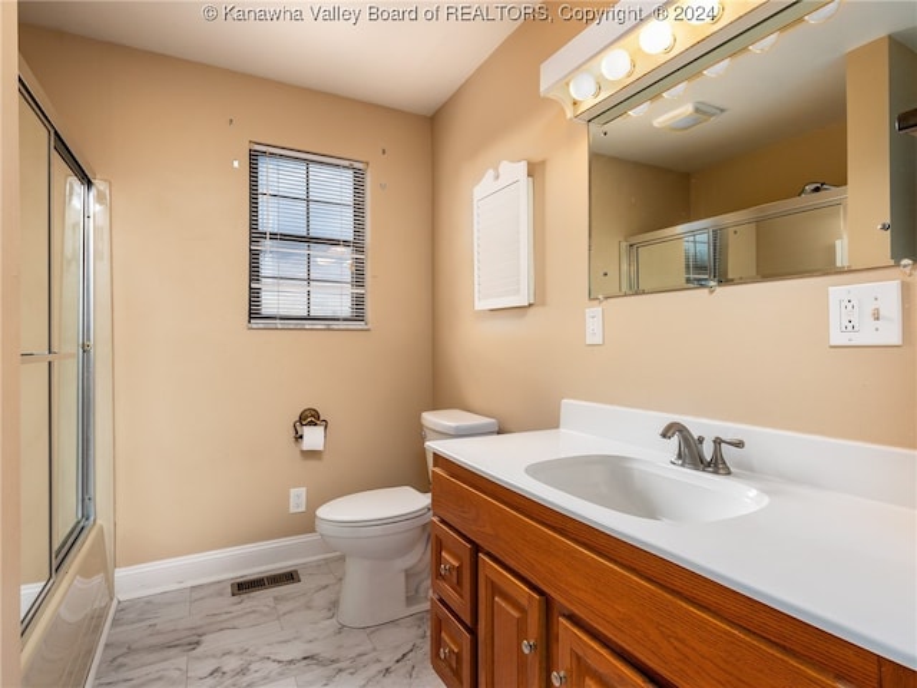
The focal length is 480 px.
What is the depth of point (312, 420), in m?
2.426
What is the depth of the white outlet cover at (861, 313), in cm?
93.6
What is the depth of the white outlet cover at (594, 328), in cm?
158.5
